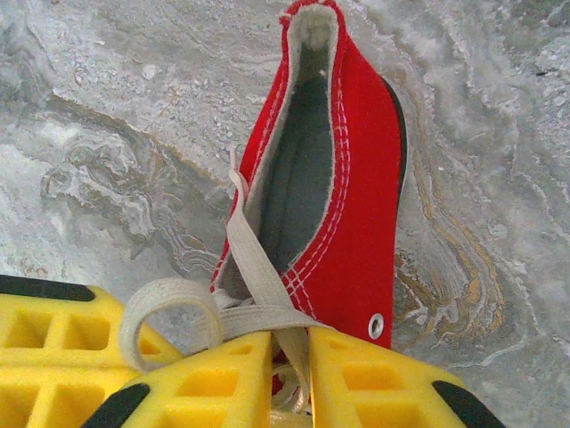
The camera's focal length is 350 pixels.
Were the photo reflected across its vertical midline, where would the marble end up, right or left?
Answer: right
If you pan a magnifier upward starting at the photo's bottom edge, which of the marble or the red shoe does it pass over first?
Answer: the red shoe
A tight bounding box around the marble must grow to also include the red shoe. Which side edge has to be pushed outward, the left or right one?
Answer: right
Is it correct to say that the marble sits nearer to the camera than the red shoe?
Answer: no
